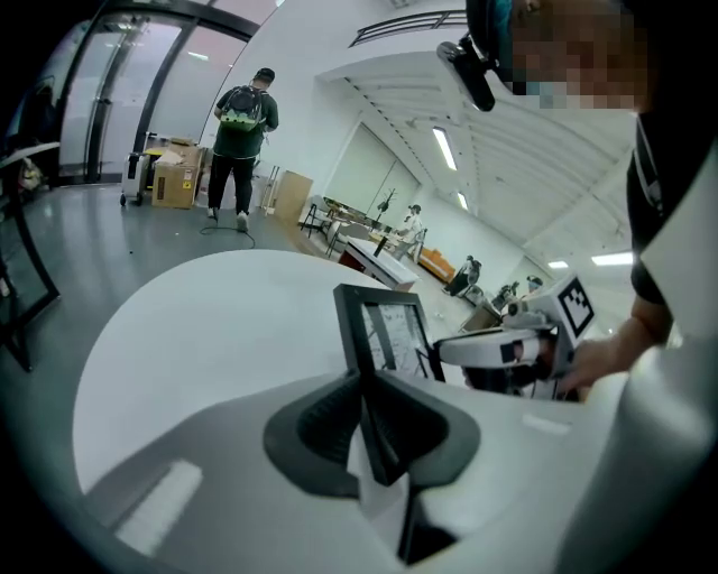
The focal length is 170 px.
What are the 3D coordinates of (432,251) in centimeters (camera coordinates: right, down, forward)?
(238.4, -120.0, 558.3)

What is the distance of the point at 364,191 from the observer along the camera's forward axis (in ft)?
13.253

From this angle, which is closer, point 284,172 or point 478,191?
point 284,172

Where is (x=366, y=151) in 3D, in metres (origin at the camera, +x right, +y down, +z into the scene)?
(0.050, -3.064, 3.248)

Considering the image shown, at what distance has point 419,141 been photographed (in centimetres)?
300.2

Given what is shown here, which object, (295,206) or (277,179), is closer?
(277,179)

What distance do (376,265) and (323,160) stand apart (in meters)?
2.806

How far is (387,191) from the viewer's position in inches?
179.65

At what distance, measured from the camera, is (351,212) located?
4231 mm

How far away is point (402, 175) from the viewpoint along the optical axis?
14.704 ft

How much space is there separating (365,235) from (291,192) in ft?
5.559

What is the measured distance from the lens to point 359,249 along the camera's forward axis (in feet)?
4.275

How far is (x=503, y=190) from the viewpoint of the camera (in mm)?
2649

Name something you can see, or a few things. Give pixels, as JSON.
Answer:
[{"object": "green backpack", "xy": [242, 122]}]

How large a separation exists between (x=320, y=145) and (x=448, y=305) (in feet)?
14.368

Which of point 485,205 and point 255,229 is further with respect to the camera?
point 485,205

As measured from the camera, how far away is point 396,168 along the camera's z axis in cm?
416.6

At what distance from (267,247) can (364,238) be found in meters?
1.330
